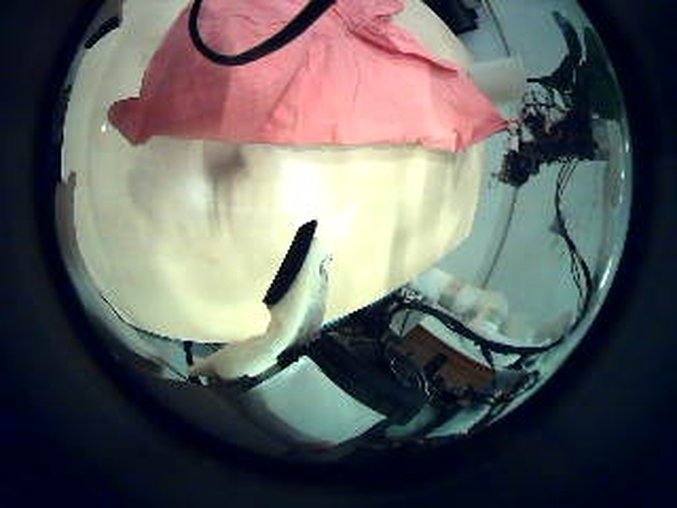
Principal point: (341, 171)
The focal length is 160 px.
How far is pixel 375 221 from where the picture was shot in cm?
24.5

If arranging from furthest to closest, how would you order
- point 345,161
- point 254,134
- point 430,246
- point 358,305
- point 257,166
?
point 430,246
point 358,305
point 345,161
point 257,166
point 254,134

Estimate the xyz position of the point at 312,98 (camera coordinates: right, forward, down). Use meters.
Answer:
(-0.027, 0.142, -0.069)

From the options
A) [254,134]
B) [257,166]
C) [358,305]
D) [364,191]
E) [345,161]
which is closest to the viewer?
[254,134]

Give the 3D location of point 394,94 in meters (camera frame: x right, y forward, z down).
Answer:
(0.075, 0.203, -0.108)

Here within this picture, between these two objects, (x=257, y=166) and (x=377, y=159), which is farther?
(x=377, y=159)

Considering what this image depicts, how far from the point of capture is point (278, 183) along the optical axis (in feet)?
0.54

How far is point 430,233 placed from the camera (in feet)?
1.15

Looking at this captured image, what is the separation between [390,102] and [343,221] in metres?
0.17

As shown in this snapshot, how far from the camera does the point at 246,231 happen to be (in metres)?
0.15

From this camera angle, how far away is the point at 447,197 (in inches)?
14.54

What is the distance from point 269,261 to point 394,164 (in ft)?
0.74

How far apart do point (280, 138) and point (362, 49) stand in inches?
6.11

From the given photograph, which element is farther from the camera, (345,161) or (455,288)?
(455,288)

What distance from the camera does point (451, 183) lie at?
37.2cm

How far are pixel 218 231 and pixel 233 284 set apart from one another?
3.06 inches

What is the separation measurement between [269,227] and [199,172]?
0.311ft

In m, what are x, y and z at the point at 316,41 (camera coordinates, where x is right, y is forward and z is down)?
(-0.025, 0.134, -0.133)

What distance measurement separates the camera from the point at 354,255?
9.22 inches

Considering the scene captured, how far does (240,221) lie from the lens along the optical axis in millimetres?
149

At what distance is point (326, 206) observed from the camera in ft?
0.65

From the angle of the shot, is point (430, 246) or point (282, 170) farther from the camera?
point (430, 246)

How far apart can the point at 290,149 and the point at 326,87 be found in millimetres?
74
